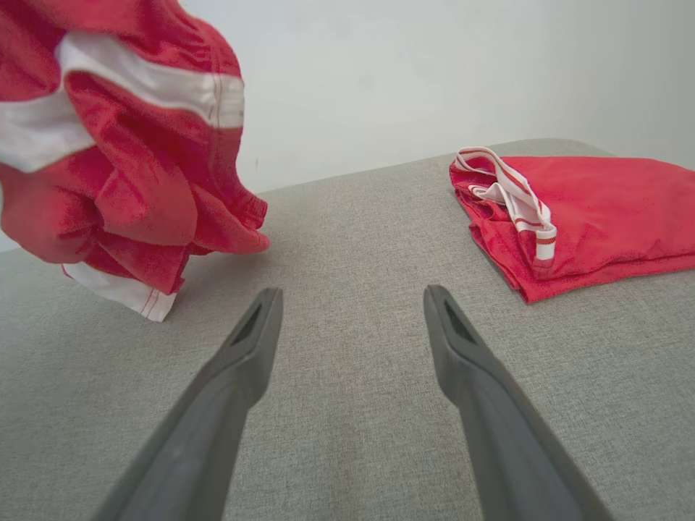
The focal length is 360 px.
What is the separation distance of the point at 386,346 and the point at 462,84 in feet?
1.75

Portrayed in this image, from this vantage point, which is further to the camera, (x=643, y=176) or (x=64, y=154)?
(x=643, y=176)

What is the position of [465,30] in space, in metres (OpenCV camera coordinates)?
(0.180, -0.351, 0.554)

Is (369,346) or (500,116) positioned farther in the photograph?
(500,116)

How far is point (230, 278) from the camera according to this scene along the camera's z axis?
11.79 inches

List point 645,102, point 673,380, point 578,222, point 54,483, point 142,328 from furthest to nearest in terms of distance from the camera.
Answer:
point 645,102 → point 142,328 → point 578,222 → point 54,483 → point 673,380

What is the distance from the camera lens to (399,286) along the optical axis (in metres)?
0.26

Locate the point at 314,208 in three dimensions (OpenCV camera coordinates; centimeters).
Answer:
(-3.4, -5.5, 38.7)

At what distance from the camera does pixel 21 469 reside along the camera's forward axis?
19.9 centimetres

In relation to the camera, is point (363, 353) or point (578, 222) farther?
point (578, 222)

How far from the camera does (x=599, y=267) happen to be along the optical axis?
217 millimetres

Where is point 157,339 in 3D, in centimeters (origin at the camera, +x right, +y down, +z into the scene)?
(-13.6, 5.7, 25.6)

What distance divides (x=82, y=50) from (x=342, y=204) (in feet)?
0.81

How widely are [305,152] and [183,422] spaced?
620mm

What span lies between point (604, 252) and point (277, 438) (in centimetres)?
23.0

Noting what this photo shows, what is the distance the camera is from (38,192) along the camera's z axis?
184mm

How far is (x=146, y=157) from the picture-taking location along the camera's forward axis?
186 mm

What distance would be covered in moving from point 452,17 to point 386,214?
0.40 m

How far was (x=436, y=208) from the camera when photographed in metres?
0.34

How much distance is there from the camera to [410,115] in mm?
615

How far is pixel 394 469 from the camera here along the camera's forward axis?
6.37 inches

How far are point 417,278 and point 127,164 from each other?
0.607ft

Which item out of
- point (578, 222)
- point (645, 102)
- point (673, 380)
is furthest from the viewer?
point (645, 102)
